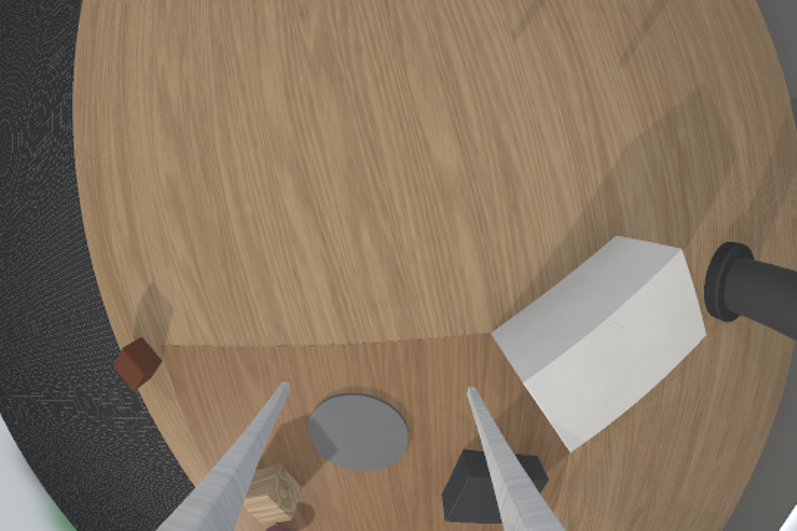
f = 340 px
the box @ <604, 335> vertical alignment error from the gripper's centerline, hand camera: up 11 millimeters
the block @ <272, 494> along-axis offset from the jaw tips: 64 millimeters
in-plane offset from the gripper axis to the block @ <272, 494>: left 113 millimeters, down 175 millimeters
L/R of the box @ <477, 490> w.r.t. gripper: right
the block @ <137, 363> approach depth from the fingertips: 83 millimeters
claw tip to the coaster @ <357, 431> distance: 157 millimeters
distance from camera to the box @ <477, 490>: 256 millimeters
